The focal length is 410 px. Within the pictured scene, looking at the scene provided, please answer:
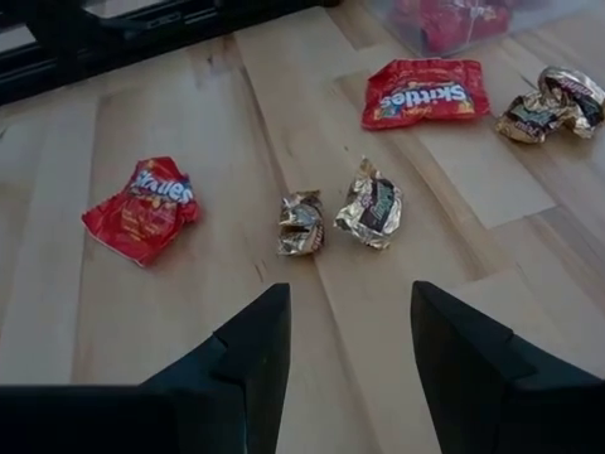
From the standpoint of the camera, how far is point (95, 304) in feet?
0.767

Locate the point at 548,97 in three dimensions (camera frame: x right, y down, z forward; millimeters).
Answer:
(149, -78, 245)

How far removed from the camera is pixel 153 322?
220mm

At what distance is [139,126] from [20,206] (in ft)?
0.349

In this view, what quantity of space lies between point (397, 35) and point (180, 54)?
0.679 ft

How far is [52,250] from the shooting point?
26.7cm

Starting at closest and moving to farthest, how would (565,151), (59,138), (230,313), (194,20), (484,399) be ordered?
(484,399) < (230,313) < (565,151) < (59,138) < (194,20)

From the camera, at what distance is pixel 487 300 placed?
0.640 ft

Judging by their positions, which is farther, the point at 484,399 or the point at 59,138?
the point at 59,138

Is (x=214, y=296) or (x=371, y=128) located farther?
(x=371, y=128)

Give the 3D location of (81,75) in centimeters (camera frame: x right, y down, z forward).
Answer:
(-21.8, -14.9, 39.9)

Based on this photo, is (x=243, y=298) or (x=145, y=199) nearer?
(x=243, y=298)

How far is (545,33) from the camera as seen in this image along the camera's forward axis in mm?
316

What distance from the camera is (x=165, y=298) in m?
0.228

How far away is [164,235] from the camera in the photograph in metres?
0.243

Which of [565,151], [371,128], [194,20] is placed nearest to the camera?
[565,151]

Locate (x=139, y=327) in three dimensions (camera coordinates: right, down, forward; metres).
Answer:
(-0.088, 0.054, 0.220)

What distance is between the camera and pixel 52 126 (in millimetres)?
359

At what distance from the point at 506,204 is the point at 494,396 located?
18.7 centimetres

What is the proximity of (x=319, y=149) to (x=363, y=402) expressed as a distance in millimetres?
166

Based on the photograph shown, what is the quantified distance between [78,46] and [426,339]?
0.431 m

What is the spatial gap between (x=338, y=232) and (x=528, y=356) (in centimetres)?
17.1

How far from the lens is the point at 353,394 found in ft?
0.591
